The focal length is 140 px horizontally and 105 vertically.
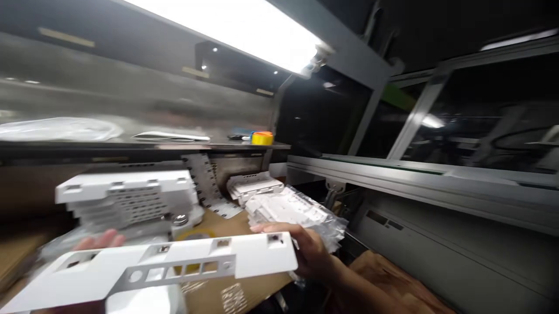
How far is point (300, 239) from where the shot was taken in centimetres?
18.1

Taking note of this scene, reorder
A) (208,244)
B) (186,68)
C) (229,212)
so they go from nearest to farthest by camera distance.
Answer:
1. (208,244)
2. (186,68)
3. (229,212)

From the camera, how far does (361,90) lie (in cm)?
115.2

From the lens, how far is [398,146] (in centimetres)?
79.6

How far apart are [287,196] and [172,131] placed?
56.3cm

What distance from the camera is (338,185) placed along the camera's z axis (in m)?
0.671

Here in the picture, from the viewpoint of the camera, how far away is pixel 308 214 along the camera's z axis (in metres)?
0.440

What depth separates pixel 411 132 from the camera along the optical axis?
2.443 ft

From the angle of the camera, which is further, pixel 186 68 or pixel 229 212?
pixel 229 212

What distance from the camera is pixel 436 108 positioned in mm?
666

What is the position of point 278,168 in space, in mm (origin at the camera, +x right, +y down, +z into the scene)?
(10, 104, 1027)

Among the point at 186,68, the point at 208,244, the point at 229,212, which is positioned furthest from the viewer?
the point at 229,212

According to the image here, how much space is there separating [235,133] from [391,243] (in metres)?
1.429

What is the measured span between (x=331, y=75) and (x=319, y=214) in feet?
4.806

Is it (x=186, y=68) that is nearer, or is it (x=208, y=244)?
(x=208, y=244)

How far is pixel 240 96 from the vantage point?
596 mm

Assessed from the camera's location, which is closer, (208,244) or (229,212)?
(208,244)

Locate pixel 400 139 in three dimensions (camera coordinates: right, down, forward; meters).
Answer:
(0.707, -0.140, 0.785)

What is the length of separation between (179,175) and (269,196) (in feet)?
1.059

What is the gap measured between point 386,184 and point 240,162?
25.99 inches

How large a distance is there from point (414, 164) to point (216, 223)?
1067mm

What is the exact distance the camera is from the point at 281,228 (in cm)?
18.7

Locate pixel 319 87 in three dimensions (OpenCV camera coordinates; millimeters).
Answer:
(407, -917, 1328)
